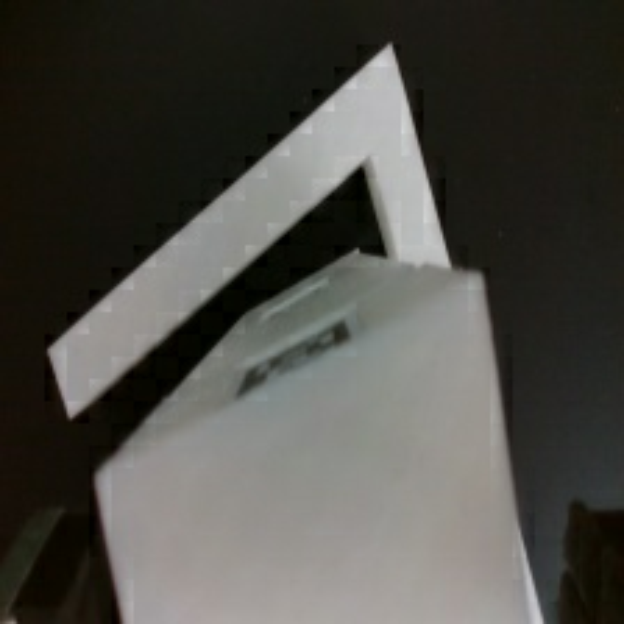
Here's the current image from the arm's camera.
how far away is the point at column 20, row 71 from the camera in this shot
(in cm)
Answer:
It's roughly 21.9 centimeters from the lens.
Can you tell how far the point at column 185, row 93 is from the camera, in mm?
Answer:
221 millimeters or so.
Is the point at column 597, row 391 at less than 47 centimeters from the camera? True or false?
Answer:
True.
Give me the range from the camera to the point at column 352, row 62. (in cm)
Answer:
It's about 22.0 centimeters away.
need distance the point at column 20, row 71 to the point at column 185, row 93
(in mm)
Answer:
About 82 millimeters, straight-line.
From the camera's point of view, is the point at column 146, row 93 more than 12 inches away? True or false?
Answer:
False.
